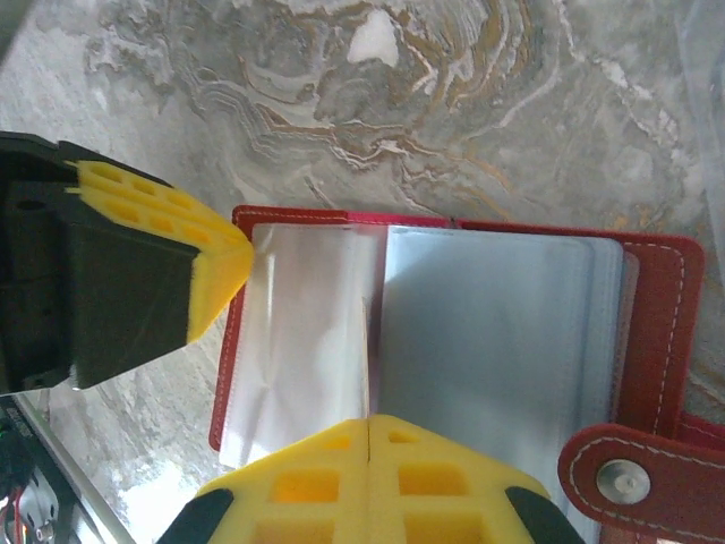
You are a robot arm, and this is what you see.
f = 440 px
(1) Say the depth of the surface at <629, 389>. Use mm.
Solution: ~105 mm
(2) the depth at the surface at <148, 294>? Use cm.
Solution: ~13.2 cm
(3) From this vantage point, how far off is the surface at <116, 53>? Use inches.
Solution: ~9.9 in
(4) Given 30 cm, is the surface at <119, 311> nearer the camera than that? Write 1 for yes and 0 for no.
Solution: 1
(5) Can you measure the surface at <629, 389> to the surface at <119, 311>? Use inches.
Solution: ~5.5 in
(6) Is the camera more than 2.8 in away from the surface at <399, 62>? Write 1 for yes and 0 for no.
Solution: 1
